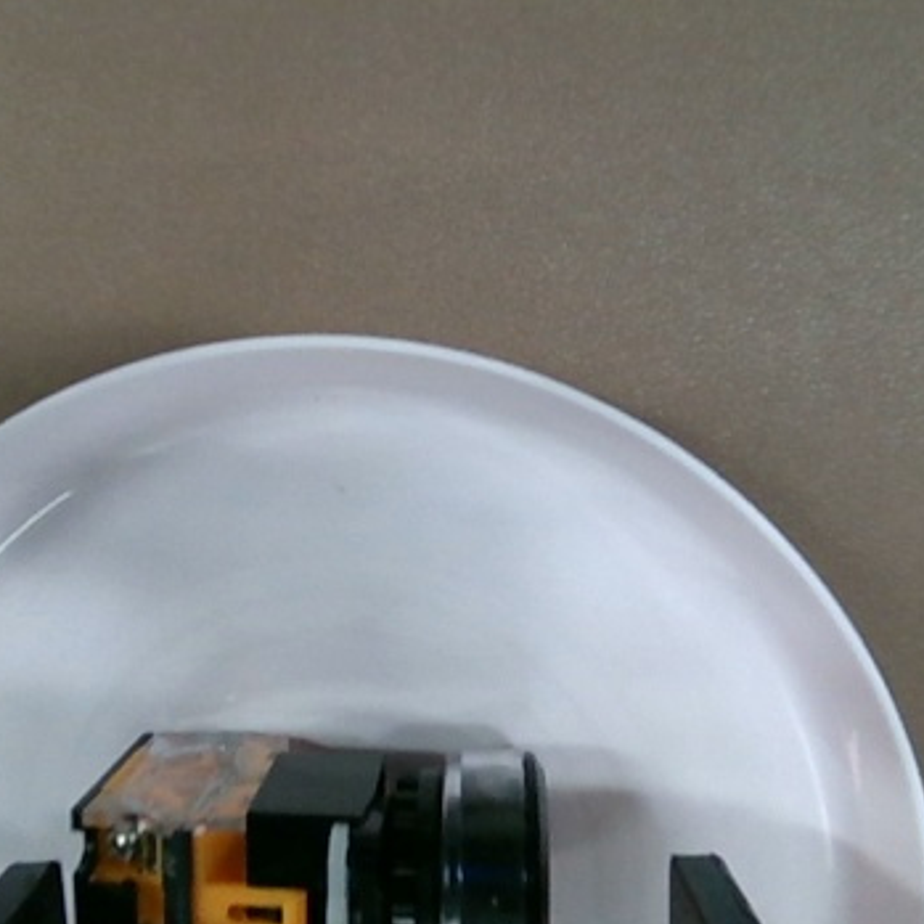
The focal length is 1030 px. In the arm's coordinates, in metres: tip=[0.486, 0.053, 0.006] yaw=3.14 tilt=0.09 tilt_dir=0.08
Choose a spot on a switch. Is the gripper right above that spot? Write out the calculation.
Switch: at (297, 885)
Going straight down, the gripper lands at: (367, 877)
Offset right in the image ≈ -0.005 m
Offset up in the image ≈ 0.013 m
Image right, in the arm's axes = (cos(yaw), sin(yaw)) = (cos(3.14), sin(3.14)) = (-1.000, 0.002)
Image up, in the arm's axes = (-sin(yaw), cos(yaw)) = (-0.002, -1.000)
Move = offset right × image right + offset up × image up = -0.005 × (-1.000, 0.002) + 0.013 × (-0.002, -1.000) = (0.005, -0.013) m
New position = tip + move = (0.486, 0.053) + (0.005, -0.013) = (0.491, 0.040) m
Distance to move = √(0.005² + (-0.013)²) = 0.014 m
Lined up (within 0.02 m)? 0.014 < 0.02, so yes
